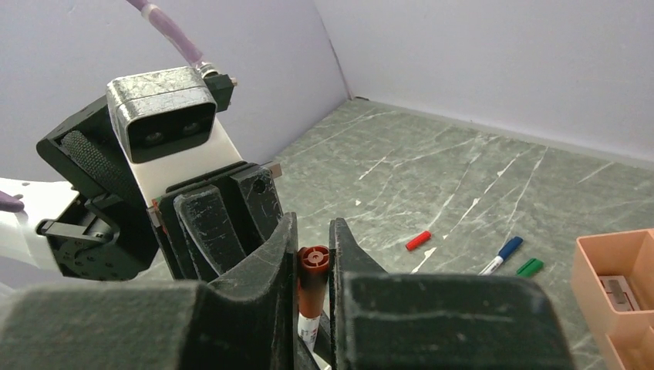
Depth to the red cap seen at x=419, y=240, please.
51.5 cm from the camera.
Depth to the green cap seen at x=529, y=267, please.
42.4 cm from the camera.
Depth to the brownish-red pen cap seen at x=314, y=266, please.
12.1 cm from the camera.
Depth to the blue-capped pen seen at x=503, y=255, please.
44.8 cm from the camera.
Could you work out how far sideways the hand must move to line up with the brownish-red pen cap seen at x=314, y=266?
Around 0.1 cm left.
